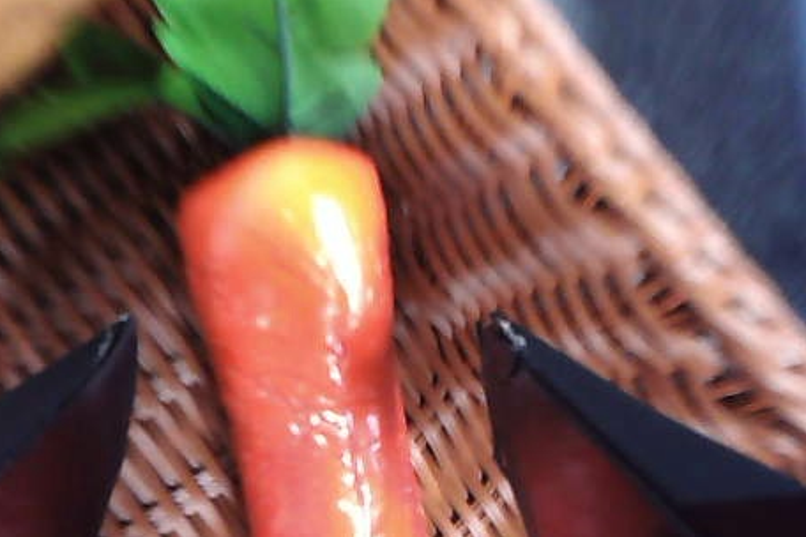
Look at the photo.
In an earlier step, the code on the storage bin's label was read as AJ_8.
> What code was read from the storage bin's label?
AJ_8
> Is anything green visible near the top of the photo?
Yes, green leaves.
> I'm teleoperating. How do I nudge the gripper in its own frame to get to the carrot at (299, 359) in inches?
0.1 inches left, then 0.3 inches up, then 0.3 inches back
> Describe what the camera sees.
A shiny orange-red object that looks like a carrot lies on brown wickerwork, with green leaves at its top end. Two dark gripper jaws point in from the lower left and lower right. A dark surface shows in the upper right corner, and part of a blurry tan object shows in the upper left.
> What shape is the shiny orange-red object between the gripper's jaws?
It is long and roughly cylindrical, with a blunt, rounded top end.
